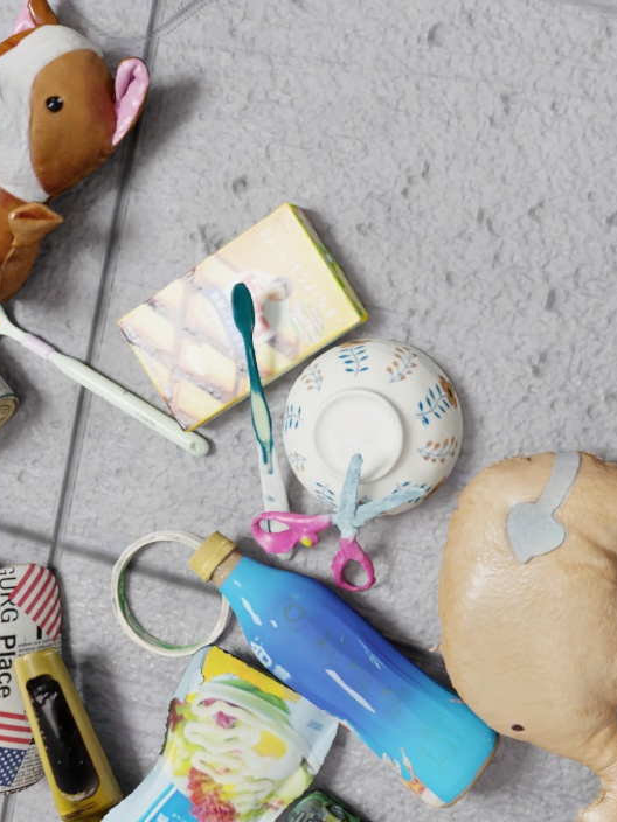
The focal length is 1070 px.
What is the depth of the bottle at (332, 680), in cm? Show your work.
Edges: (199, 545), (475, 779)
True span ≈ 22.7 cm
Span in pixels = sqrt((475 - 199)^2 + (779 - 545)^2) = 362 px
Distance from the camera = focal length * true span / span in pixels = 1070 * 22.7 / 362 = 67.1 cm
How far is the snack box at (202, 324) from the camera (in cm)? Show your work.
Edges: (148, 377), (333, 256)
True span ≈ 14.1 cm
Span in pixels = sqrt((333 - 148)^2 + (377 - 256)^2) = 221 px
Distance from the camera = focal length * true span / span in pixels = 1070 * 14.1 / 221 = 68.3 cm
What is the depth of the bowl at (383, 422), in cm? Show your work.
Edges: (282, 422), (463, 422)
True span ≈ 11.1 cm
Span in pixels = 463 - 282 = 181 px
Distance from the camera = focal length * true span / span in pixels = 1070 * 11.1 / 181 = 65.6 cm
